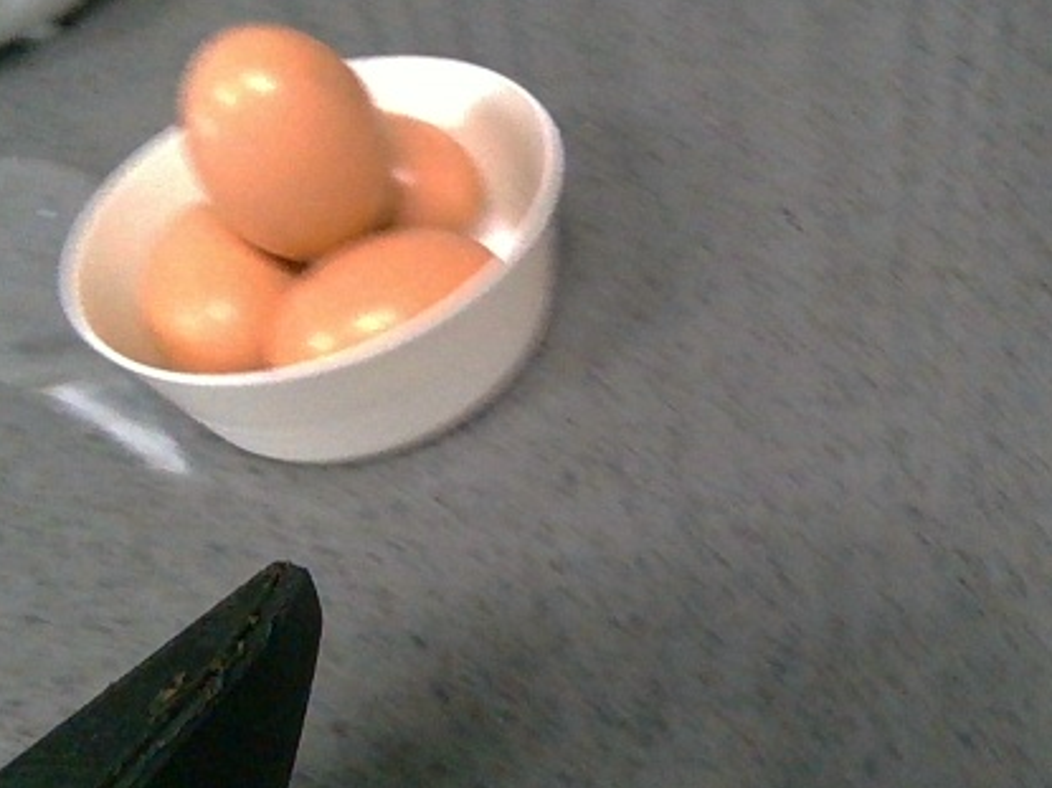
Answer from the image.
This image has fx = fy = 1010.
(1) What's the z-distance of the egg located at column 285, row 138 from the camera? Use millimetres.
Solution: It's roughly 211 millimetres from the lens.
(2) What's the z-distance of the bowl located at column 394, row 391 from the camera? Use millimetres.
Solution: It's roughly 216 millimetres from the lens.
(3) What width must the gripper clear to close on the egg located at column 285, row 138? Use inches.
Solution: Maybe 1.6 inches.
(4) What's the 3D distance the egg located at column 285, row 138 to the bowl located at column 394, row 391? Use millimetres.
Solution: Looks like 58 millimetres.
